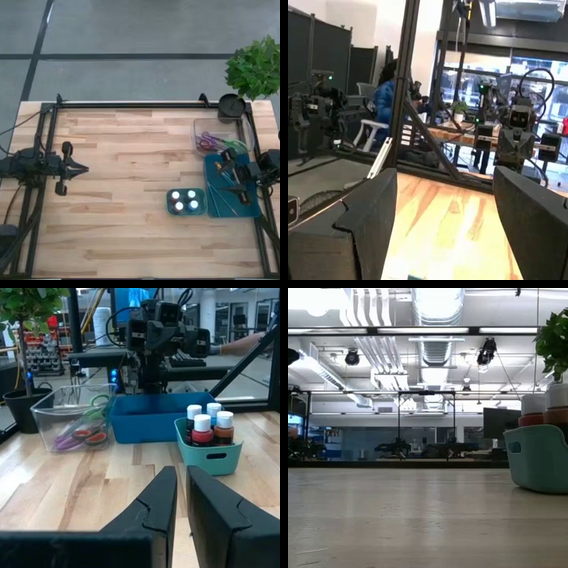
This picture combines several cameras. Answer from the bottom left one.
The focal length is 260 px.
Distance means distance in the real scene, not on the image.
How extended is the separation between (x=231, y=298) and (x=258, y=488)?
142.25 inches

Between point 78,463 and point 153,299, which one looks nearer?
point 78,463

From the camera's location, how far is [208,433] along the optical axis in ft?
1.380

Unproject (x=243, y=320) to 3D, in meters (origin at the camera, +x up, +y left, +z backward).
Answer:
(1.429, -1.377, -3.398)

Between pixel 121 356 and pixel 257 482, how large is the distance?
2.901 ft

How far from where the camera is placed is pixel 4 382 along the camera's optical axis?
4158 mm

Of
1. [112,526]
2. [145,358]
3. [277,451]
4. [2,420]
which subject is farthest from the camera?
[2,420]

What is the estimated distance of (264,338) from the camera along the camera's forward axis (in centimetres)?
67.8

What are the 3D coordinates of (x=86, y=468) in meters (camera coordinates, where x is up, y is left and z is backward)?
(-0.077, 0.098, -0.498)

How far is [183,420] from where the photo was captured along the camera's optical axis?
546mm

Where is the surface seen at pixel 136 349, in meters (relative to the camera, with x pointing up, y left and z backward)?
(0.162, 0.007, -0.548)

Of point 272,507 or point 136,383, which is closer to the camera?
point 272,507

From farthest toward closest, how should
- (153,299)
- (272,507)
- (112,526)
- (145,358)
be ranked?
(145,358) > (153,299) > (272,507) > (112,526)

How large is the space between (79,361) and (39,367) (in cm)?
370.5

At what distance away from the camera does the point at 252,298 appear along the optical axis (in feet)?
10.776

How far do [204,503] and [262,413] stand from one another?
72.7 centimetres

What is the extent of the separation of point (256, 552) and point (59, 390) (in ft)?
2.330

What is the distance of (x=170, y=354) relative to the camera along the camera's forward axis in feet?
1.903

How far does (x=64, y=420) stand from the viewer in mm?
538

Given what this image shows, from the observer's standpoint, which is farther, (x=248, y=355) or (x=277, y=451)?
(x=248, y=355)

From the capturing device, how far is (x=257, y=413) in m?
0.725

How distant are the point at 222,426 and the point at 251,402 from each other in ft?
1.313

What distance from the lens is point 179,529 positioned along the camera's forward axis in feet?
1.076
